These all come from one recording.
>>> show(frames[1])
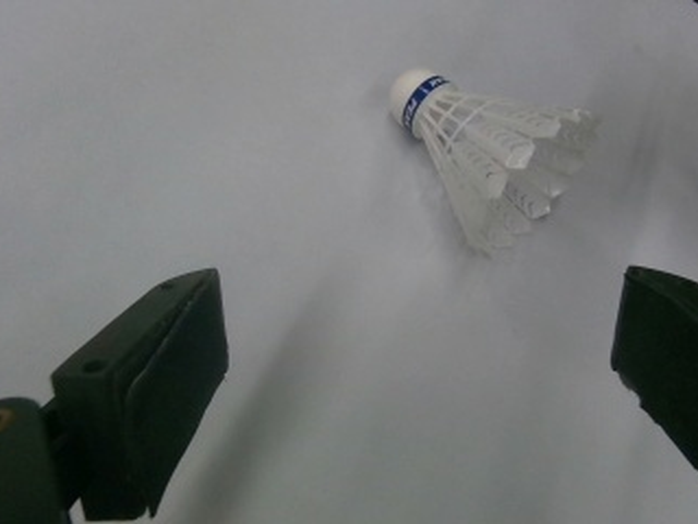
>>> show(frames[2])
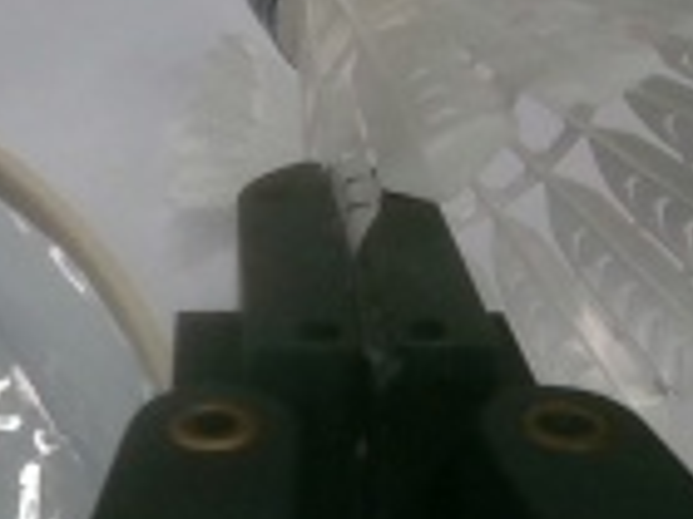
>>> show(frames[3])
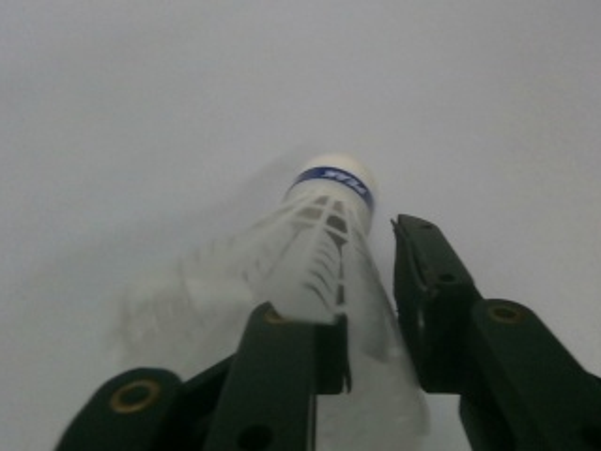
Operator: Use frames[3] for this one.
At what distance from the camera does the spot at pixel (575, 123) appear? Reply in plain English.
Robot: From the lens, the spot at pixel (575, 123) is about 197 millimetres away.
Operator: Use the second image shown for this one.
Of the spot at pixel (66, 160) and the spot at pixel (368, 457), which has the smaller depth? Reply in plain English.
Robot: For the spot at pixel (66, 160) versus the spot at pixel (368, 457), closer to the camera is the spot at pixel (368, 457).
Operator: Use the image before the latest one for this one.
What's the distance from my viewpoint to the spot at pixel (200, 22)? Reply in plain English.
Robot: The range from the camera to the spot at pixel (200, 22) is 410 millimetres.
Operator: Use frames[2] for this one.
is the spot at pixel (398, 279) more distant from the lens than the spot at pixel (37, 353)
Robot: no
